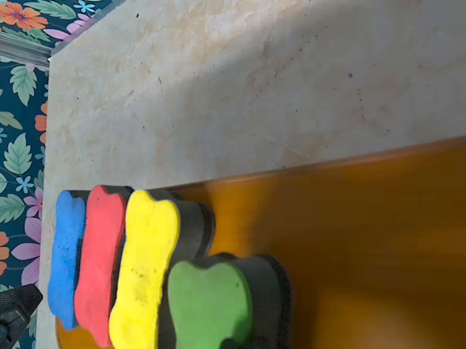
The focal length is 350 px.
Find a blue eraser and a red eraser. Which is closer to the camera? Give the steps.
Blue eraser: at (70, 203), depth ≈ 20.5 cm
Red eraser: at (109, 199), depth ≈ 17.5 cm
Comparison: 17.5 < 20.5
Closer to the camera: red eraser
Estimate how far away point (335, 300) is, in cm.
11.2
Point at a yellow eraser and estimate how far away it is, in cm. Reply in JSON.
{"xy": [150, 216], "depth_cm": 14.9}
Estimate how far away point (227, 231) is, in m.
0.146
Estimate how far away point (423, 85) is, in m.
0.237
